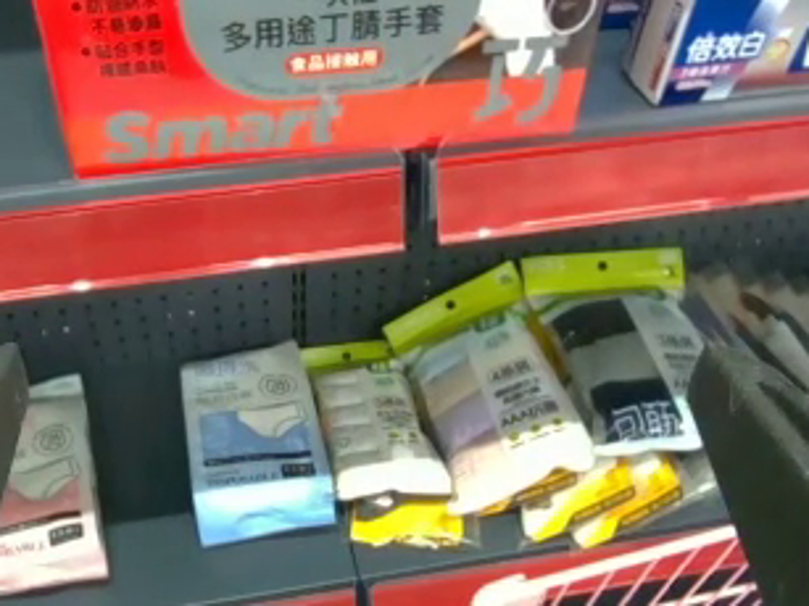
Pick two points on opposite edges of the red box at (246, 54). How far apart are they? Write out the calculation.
Real span: about 22.4 cm
Edges: (48, 54), (591, 54)
Span in the image = 591 - 48 = 543 px
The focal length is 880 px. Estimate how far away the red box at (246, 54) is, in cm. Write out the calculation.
Distance from the camera = focal length * real span / span in the image = 880 * 22.4 / 543 = 36.3 cm
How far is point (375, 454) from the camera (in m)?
0.745
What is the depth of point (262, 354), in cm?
81.7
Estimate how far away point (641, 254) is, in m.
0.835
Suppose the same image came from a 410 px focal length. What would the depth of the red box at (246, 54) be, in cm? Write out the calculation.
Distance from the camera = focal length * real span / span in the image = 410 * 22.4 / 543 = 16.9 cm
